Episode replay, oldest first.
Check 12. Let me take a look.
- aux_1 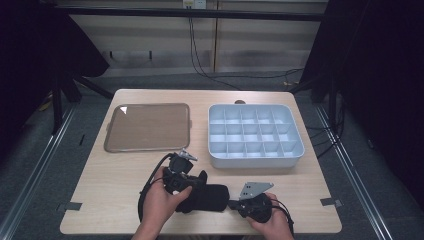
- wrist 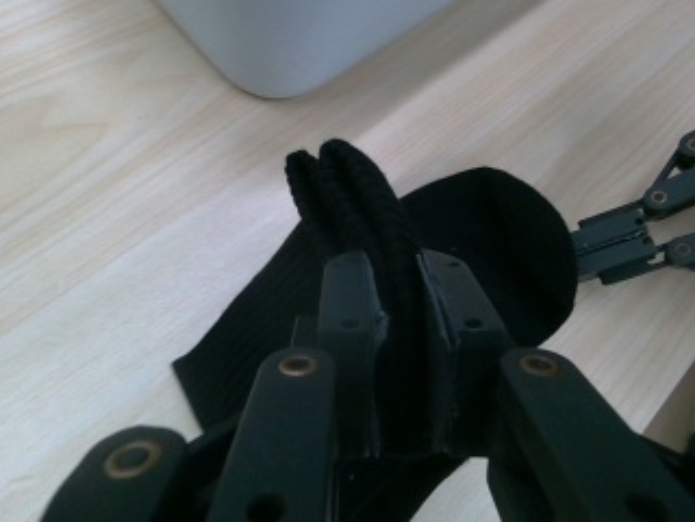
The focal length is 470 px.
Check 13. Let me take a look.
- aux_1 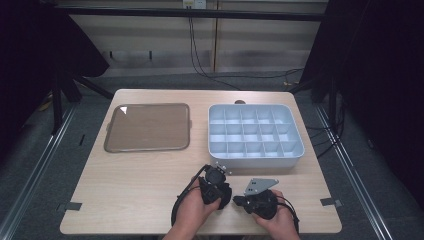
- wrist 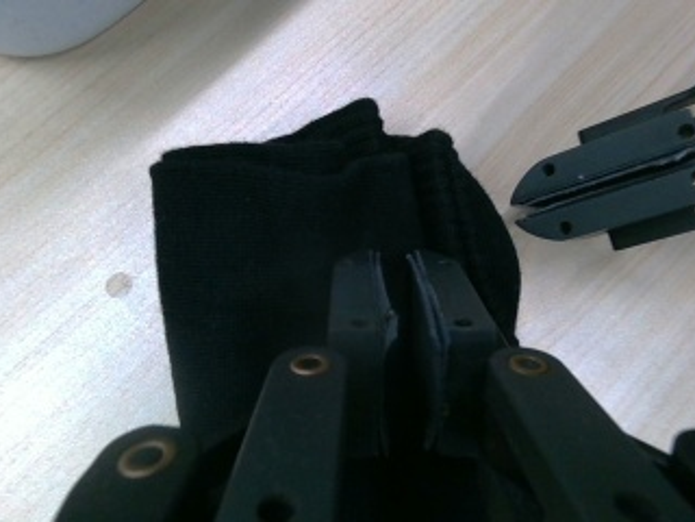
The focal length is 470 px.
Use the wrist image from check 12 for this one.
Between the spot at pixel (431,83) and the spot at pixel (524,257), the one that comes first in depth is the spot at pixel (524,257).
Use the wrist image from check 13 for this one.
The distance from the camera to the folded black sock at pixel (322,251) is 9.6 centimetres.
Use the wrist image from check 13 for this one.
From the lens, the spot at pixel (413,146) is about 10.1 centimetres away.
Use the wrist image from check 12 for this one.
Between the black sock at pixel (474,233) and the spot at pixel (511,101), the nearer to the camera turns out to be the black sock at pixel (474,233).
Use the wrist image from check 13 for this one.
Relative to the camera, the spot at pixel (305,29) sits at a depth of 13.6 centimetres.
